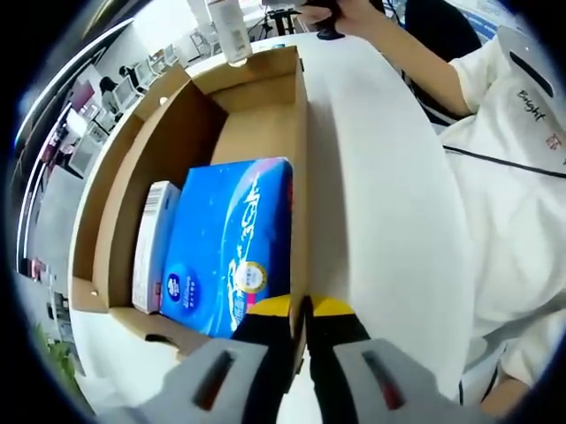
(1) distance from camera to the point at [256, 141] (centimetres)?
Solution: approx. 21.7 cm
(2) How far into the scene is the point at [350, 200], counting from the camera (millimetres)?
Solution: approx. 173 mm
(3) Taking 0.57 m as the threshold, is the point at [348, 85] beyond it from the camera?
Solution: no
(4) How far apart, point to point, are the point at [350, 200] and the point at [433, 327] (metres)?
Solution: approx. 0.153 m
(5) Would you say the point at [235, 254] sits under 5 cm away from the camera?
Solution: no
